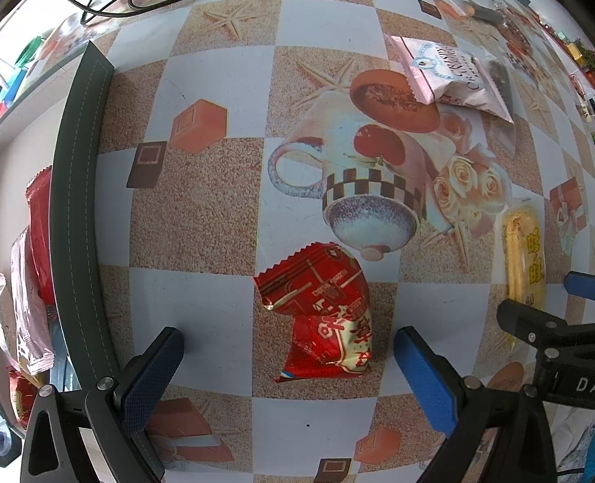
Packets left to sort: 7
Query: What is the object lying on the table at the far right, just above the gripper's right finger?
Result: It is a small, clear packet with yellow contents.
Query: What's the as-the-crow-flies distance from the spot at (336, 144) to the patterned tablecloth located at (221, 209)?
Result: I get 2.4 in.
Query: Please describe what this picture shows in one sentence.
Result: A robot gripper with blue-padded fingers is positioned over a table with a checked, printed covering, on which several small wrapped packets lie beside an open container holding more packets.
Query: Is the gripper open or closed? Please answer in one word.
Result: Open
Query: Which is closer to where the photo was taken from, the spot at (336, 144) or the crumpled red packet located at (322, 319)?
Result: That would be the crumpled red packet located at (322, 319).
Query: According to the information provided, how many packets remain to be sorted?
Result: 7 packets
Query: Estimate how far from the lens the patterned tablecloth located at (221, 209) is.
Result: That's 4.3 in.
